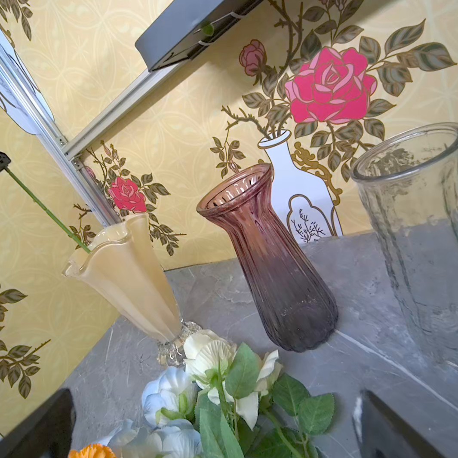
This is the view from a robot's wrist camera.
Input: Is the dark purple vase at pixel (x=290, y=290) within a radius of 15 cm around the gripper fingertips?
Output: Nope
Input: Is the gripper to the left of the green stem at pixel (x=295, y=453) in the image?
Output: Yep
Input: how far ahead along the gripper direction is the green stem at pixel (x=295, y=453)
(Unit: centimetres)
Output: 10 cm
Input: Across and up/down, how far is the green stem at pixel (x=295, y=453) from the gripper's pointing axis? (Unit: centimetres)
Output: Right by 8 cm / down by 20 cm
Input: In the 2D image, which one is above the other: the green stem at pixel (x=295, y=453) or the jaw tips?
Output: The jaw tips
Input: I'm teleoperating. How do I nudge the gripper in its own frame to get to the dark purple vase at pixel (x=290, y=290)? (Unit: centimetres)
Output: Right by 9 cm / down by 12 cm / forward by 22 cm
